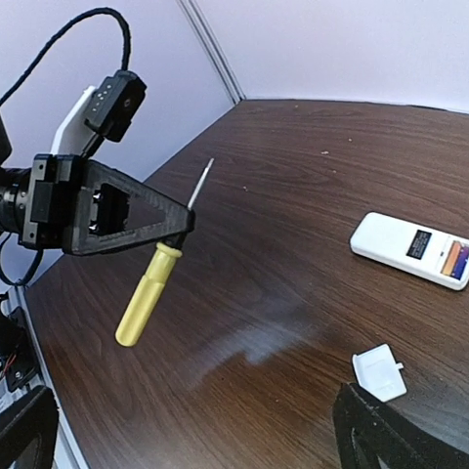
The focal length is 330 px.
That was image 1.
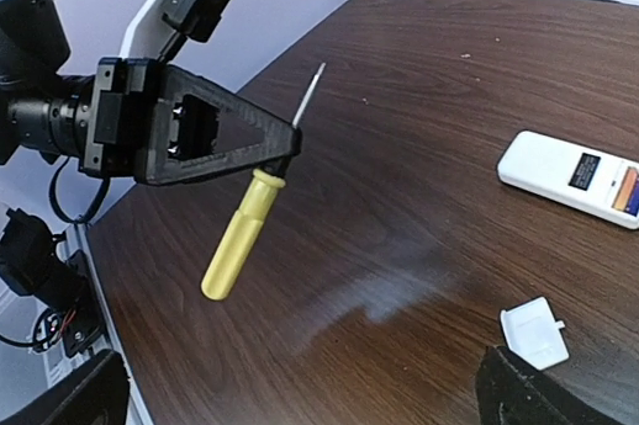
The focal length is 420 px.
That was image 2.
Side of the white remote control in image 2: right.
